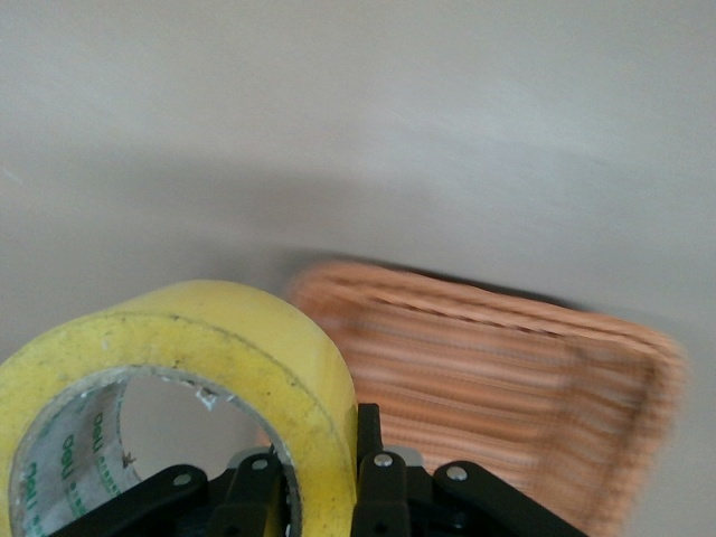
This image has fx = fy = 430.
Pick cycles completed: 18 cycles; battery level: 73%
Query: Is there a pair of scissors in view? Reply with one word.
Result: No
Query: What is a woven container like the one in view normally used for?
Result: It is normally used for holding or carrying small items such as bread or fruit.
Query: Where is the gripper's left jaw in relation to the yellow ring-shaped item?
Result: Inside its central hole
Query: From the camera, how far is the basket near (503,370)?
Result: 32 cm
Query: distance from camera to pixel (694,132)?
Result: 27 cm
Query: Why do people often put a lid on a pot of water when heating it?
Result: A lid traps heat so the water boils faster.
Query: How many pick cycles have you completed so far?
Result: I have completed 18 pick cycles.
